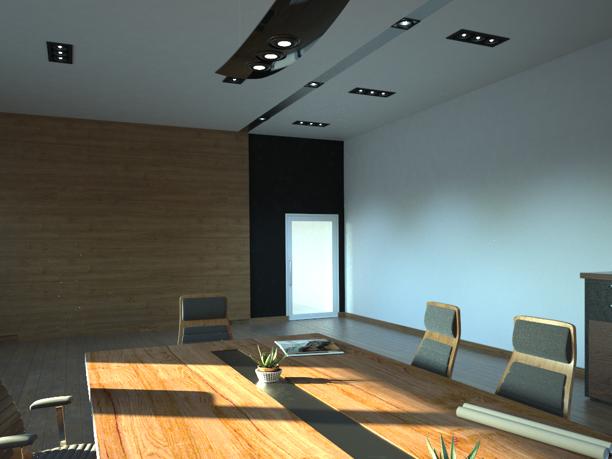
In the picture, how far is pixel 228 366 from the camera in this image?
127 inches

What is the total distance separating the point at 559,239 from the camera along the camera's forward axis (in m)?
6.30

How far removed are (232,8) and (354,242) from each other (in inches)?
256

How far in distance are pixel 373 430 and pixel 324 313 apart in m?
8.99

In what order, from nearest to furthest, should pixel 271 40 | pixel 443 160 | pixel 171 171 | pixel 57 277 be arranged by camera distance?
pixel 271 40, pixel 443 160, pixel 57 277, pixel 171 171

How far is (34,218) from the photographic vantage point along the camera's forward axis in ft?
28.7

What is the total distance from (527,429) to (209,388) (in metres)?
1.52

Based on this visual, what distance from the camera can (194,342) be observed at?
4.32 m

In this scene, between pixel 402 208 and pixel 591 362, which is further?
pixel 402 208

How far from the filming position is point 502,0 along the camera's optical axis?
478 centimetres

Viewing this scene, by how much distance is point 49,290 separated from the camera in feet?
29.0

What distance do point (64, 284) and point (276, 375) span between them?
7.26m

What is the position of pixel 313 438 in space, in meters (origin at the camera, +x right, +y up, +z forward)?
(0.03, -0.70, 1.99)

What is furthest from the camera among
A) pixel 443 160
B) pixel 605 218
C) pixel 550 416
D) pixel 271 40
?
pixel 443 160

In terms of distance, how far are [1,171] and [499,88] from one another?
7708 millimetres

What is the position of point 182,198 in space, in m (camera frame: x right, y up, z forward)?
(-2.27, 1.02, 9.73)

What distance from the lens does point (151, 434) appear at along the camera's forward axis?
2062 mm

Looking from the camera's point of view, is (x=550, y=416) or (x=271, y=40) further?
(x=271, y=40)

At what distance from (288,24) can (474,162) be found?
18.7 ft

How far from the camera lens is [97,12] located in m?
4.93

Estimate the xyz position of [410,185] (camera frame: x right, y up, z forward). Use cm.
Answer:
(178, 117, 903)

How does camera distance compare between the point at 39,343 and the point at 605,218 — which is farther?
the point at 39,343

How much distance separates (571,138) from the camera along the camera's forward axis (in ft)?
20.1
